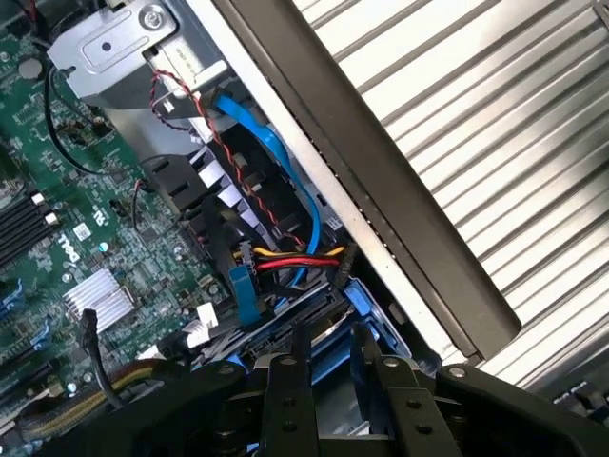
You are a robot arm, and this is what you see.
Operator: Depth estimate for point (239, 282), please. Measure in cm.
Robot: That's 15.8 cm.
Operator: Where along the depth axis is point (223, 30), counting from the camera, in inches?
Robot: 7.5 in, roughly.
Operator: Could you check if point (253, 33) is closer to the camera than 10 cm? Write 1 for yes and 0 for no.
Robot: 0
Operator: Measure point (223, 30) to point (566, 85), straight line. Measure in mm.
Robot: 358 mm or so.
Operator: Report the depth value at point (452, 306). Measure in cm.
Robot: Depth: 18.6 cm.
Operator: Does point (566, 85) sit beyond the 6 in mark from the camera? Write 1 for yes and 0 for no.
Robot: 1
